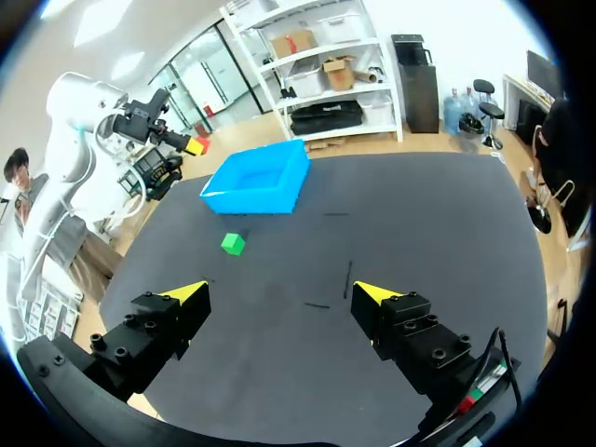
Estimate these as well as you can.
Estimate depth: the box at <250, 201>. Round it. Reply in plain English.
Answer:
The distance from the camera to the box at <250, 201> comes out to 0.39 m.
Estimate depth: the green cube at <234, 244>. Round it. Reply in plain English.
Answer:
The distance from the camera to the green cube at <234, 244> comes out to 0.35 m.
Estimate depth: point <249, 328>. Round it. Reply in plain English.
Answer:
The distance from the camera to point <249, 328> comes out to 0.26 m.
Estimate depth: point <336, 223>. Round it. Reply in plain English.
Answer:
The distance from the camera to point <336, 223> comes out to 0.33 m.
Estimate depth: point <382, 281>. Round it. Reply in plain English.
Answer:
The distance from the camera to point <382, 281> comes out to 0.24 m.
